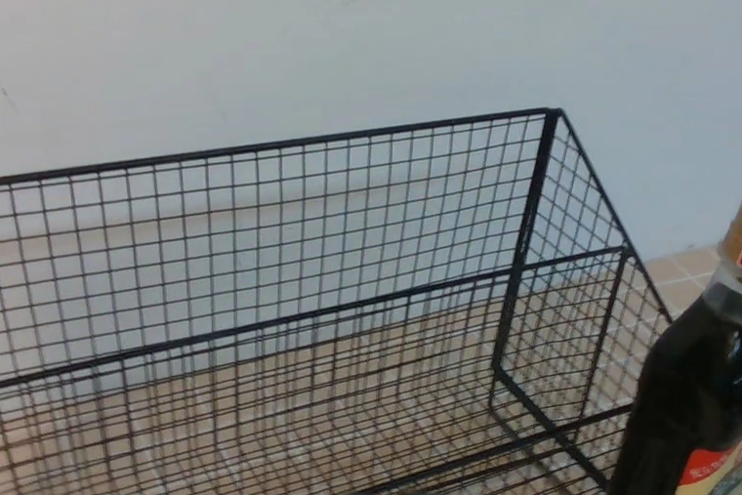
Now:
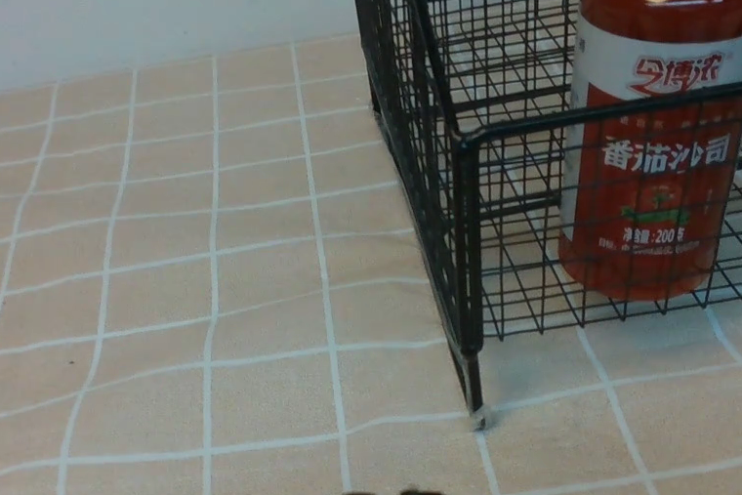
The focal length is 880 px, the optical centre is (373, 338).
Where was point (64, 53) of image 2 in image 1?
out of view
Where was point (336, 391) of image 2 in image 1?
out of view
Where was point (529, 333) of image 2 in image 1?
out of view
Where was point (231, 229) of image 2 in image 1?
out of view
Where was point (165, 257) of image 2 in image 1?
out of view
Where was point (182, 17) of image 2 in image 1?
out of view
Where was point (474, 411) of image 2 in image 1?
out of view
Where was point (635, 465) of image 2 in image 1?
out of view
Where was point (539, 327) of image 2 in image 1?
out of view
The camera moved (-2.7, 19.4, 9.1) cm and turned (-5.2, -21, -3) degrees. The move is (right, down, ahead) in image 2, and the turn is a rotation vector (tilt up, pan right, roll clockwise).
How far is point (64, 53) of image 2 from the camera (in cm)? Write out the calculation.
In image 1: out of view, so can't triangulate
Estimated depth ~ 54.6 cm
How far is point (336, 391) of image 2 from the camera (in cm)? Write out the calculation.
In image 1: out of view, so can't triangulate
Estimated depth ~ 33.8 cm
